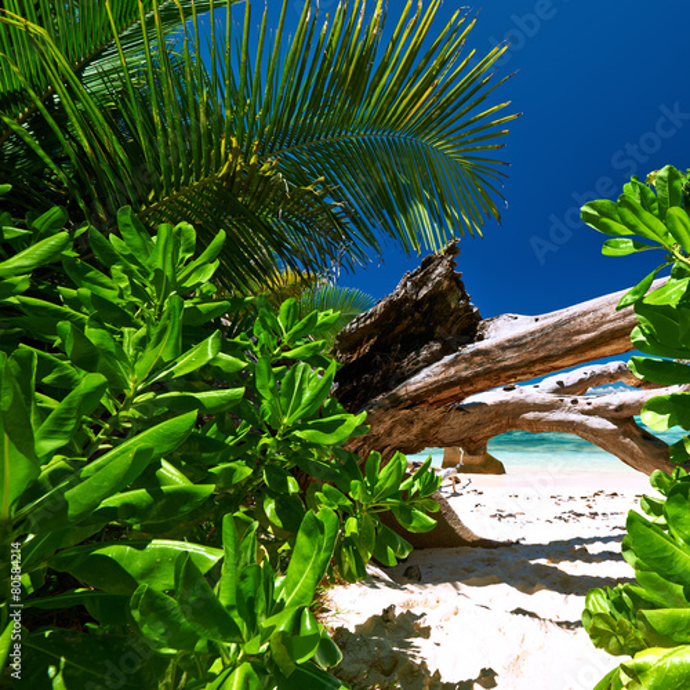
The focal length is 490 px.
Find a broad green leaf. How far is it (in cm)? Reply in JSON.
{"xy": [131, 563], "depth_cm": 46.1}
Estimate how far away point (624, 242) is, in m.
0.597
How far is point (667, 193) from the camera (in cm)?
55.3
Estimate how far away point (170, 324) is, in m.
0.524
